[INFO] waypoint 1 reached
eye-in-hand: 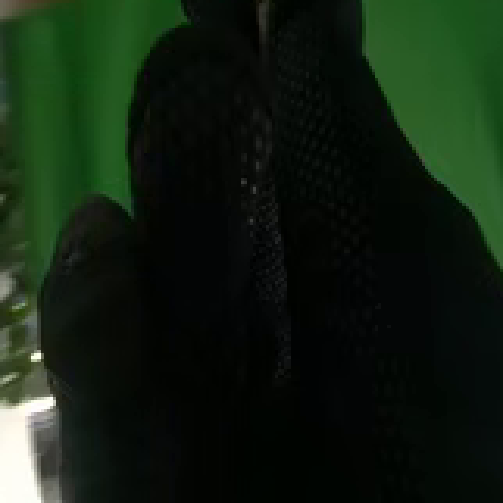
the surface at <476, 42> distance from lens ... 1.12 m
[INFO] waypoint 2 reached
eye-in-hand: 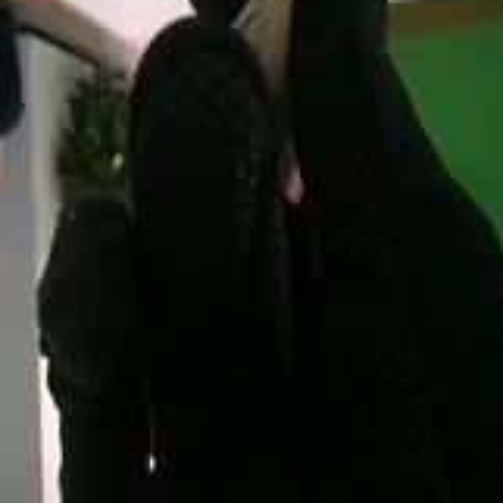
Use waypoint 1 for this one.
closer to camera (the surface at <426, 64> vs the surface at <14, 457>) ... The surface at <426, 64>
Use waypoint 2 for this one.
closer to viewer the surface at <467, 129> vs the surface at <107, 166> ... The surface at <467, 129>
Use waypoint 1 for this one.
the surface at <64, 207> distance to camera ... 1.22 m
